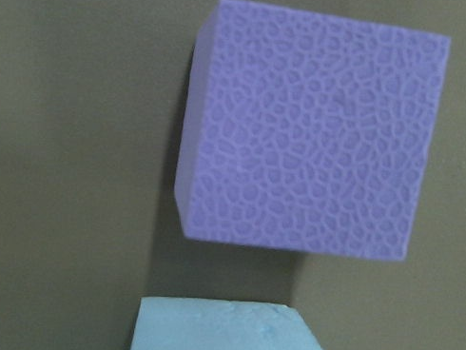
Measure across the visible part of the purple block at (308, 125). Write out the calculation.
Actual size ≈ 5.9 cm
Opposite edges: (287, 248), (327, 16)
Size in the image = √((327 − 287)² + (248 − 16)²) = 235 px
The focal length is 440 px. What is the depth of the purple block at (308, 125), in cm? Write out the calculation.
Distance from the camera = focal length × actual size ÷ size in the image = 440 × 5.9 ÷ 235 = 11.0 cm
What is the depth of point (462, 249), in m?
0.186
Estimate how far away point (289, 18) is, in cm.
10.7
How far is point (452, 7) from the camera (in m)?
0.171
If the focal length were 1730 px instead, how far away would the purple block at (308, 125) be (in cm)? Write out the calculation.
Distance from the camera = focal length × actual size ÷ size in the image = 1730 × 5.9 ÷ 235 = 43.4 cm
